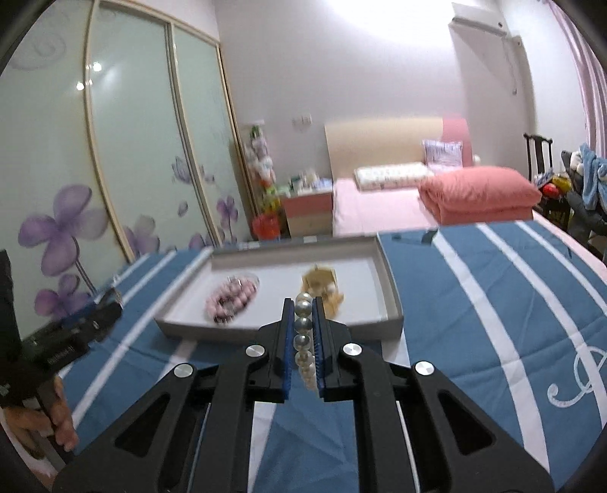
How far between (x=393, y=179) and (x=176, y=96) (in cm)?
174.7

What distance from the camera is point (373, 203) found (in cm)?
150.7

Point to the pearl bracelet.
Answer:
[304,334]

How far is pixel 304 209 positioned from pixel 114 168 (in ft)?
5.097

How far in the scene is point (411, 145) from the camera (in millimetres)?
1888

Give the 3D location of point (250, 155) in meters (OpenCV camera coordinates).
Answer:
(-0.499, -0.855, 2.044)

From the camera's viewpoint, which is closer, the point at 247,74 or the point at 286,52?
the point at 286,52

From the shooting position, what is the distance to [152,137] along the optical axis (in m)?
1.083

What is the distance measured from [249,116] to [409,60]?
5.661 ft

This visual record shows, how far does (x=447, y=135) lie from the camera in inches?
69.33

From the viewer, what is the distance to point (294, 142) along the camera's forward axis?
212.7 cm

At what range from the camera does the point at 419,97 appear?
172.2 centimetres

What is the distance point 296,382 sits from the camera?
0.207 meters

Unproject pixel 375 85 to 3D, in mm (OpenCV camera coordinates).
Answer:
(678, -1523, 1752)

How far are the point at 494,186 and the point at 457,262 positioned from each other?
994 millimetres

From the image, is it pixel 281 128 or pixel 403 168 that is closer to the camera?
pixel 403 168

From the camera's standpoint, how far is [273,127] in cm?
208.2

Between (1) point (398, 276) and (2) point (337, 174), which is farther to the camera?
(2) point (337, 174)
